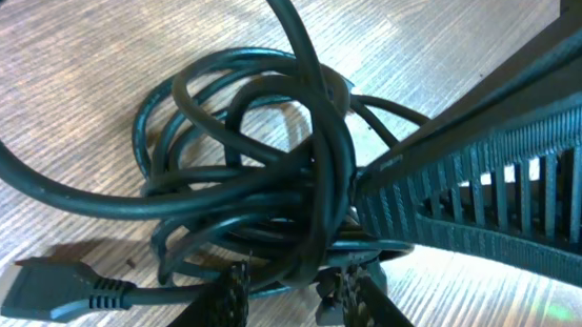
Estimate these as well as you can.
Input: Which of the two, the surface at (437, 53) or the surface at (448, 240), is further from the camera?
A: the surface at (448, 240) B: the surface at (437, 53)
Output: B
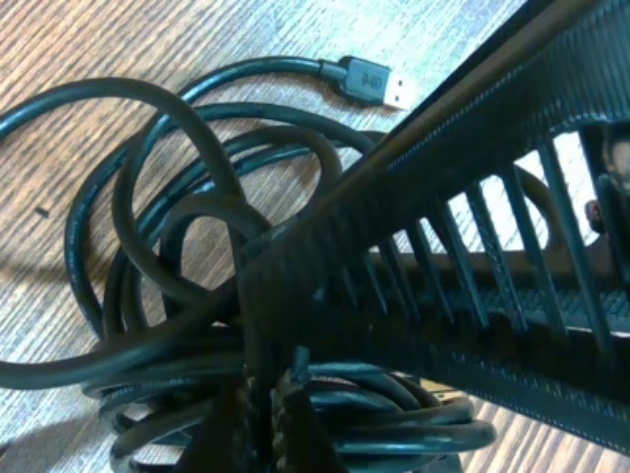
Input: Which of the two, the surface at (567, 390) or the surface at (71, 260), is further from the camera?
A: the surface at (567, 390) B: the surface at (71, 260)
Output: B
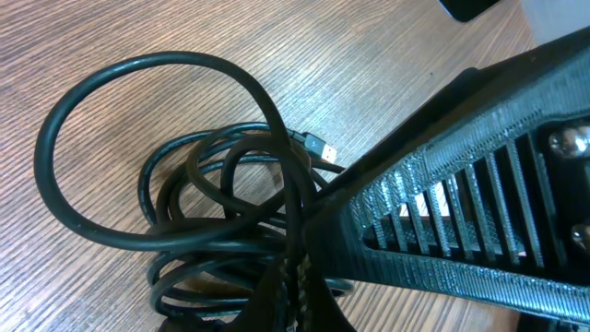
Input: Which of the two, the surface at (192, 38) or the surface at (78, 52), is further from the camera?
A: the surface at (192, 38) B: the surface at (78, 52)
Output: A
